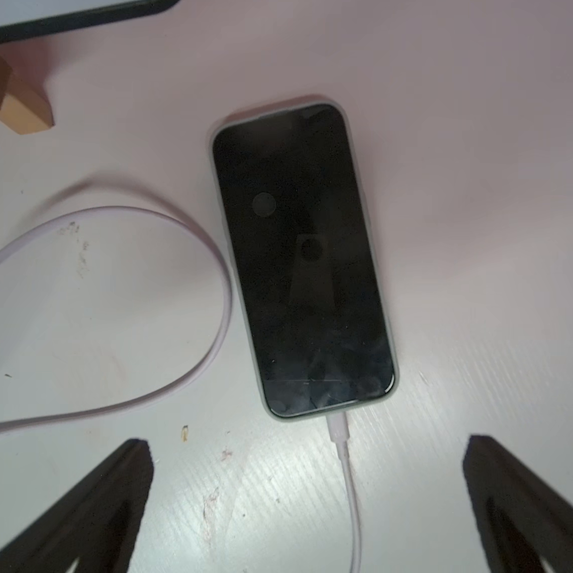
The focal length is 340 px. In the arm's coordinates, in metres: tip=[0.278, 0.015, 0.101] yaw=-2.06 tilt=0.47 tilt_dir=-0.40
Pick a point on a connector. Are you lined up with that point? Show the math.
Connector: pixel (336, 426)
Spot straight below the gripper: (311, 371)
Error right in the image ≈ 0.013 m
Error up in the image ≈ -0.031 m
Image right, in the arm's axes = (cos(yaw), sin(yaw)) = (cos(-2.06), sin(-2.06)) = (-0.470, -0.883)
Image up, in the arm's axes = (-sin(yaw), cos(yaw)) = (0.883, -0.470)
Move = error right × image right + error up × image up = 0.013 × (-0.470, -0.883) + (-0.031) × (0.883, -0.470) = (-0.033, 0.003) m
Goal = tip + move = (0.278, 0.015) + (-0.033, 0.003) = (0.245, 0.018) m
Length of the move = √((-0.033)² + 0.003²) = 0.033 m
Lined up (within 0.02 m)? 0.033 ≥ 0.02, so no
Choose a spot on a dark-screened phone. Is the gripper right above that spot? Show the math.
Dark-screened phone: pixel (302, 257)
Spot straight below the gripper: (311, 371)
Error right in the image ≈ -0.005 m
Error up in the image ≈ 0.055 m
Image right, in the arm's axes = (cos(yaw), sin(yaw)) = (cos(-2.06), sin(-2.06)) = (-0.470, -0.883)
Image up, in the arm's axes = (-sin(yaw), cos(yaw)) = (0.883, -0.470)
Move = error right × image right + error up × image up = -0.005 × (-0.470, -0.883) + 0.055 × (0.883, -0.470) = (0.051, -0.021) m
Goal = tip + move = (0.278, 0.015) + (0.051, -0.021) = (0.329, -0.006) m
Length of the move = √(0.051² + (-0.021)²) = 0.055 m
Lined up (within 0.02 m)? 0.055 ≥ 0.02, so no
